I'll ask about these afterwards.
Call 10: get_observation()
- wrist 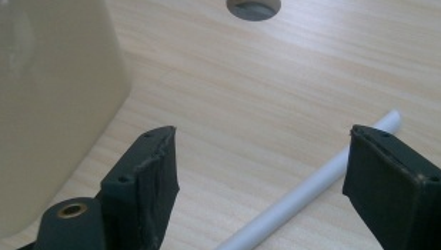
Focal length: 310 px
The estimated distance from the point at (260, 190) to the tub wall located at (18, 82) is 14 cm.
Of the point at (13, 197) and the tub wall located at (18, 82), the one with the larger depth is the point at (13, 197).
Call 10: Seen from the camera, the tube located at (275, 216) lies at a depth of 18 cm.
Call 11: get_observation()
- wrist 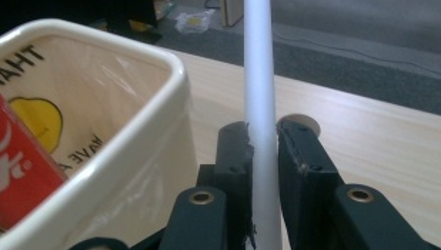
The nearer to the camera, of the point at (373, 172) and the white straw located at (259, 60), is the white straw located at (259, 60).
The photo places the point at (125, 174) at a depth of 16 cm.
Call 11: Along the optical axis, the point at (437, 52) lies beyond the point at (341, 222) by 142 cm.
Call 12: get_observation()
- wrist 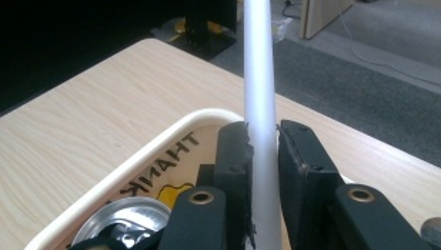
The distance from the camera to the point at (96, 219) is 17 cm.
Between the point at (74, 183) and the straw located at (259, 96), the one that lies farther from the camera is the point at (74, 183).
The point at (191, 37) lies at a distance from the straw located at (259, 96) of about 161 cm.
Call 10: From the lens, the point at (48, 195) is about 19 cm away.
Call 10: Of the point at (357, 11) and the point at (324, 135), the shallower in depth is the point at (324, 135).
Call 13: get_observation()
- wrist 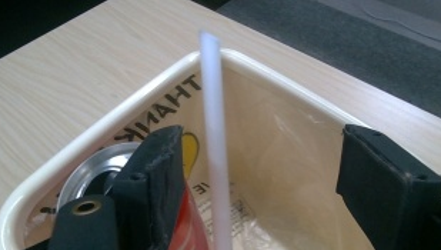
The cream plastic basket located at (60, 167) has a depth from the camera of 16 cm.
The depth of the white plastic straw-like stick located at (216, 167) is 18 cm.
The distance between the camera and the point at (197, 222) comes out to 16 cm.
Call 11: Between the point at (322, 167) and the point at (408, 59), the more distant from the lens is the point at (408, 59).
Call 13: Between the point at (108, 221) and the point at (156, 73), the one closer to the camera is the point at (108, 221).
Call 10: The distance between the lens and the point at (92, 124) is 20 cm.
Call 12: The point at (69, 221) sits 17 cm from the camera.
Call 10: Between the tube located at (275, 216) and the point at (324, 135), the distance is 7 cm.
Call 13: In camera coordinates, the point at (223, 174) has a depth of 18 cm.
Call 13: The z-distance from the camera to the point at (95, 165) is 15 cm.
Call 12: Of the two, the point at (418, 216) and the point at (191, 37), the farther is the point at (191, 37).
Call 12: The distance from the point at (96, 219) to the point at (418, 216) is 31 cm.
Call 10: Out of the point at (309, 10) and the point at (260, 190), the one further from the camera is the point at (309, 10).
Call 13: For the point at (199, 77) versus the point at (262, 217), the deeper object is the point at (262, 217).
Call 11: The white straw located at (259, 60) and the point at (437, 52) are 177 cm apart.
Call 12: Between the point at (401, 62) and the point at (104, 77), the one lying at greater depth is the point at (401, 62).
